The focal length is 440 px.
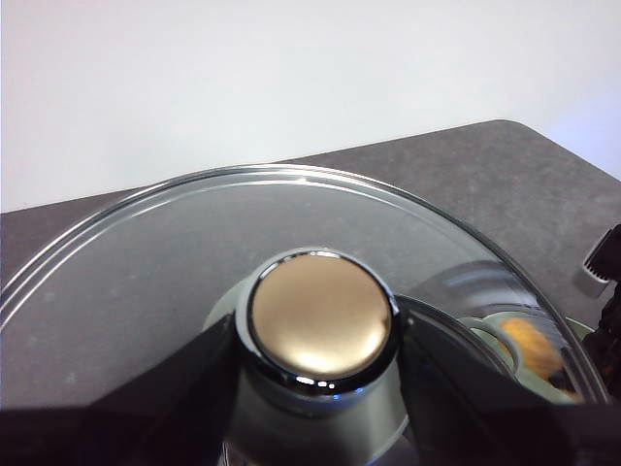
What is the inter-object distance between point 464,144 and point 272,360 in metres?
0.946

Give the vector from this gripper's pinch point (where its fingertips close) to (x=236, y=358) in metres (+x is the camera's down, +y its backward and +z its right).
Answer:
(0.006, 0.018, -0.021)

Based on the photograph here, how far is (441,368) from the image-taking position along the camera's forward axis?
0.092 metres

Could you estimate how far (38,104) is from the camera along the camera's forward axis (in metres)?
0.611

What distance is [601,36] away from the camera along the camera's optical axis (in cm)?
96.5

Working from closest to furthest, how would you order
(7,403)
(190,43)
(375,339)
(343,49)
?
(375,339), (7,403), (190,43), (343,49)

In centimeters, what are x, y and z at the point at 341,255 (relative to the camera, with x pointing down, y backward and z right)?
(0.6, -12.2, 0.6)

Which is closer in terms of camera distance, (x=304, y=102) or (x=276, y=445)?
(x=276, y=445)

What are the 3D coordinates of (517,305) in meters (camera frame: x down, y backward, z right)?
(0.031, -0.191, 0.086)

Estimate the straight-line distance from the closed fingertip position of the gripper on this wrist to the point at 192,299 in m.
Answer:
0.367

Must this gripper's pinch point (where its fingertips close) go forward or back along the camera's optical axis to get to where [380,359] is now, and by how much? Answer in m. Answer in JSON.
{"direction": "back", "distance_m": 0.029}

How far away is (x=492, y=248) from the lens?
20.1cm

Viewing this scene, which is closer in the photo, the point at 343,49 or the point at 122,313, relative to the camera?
the point at 122,313

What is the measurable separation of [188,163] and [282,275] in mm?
698

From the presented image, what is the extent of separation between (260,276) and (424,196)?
2.316ft

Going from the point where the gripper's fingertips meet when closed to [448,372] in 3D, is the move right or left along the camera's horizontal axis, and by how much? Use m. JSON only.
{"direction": "right", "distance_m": 0.027}

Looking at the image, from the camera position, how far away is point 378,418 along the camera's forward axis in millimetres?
121

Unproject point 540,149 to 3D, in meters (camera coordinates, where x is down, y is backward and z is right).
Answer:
(-0.179, -0.949, 0.478)

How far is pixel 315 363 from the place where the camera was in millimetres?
100

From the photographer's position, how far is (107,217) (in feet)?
0.666

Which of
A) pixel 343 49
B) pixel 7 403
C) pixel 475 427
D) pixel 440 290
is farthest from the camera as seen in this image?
pixel 343 49

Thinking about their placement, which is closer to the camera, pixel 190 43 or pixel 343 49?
pixel 190 43

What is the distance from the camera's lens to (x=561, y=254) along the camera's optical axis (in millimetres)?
679

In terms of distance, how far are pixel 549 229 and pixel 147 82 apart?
67.1 cm

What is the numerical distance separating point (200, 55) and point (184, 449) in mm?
671

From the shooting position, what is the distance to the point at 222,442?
0.108 meters

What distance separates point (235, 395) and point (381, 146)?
861 mm
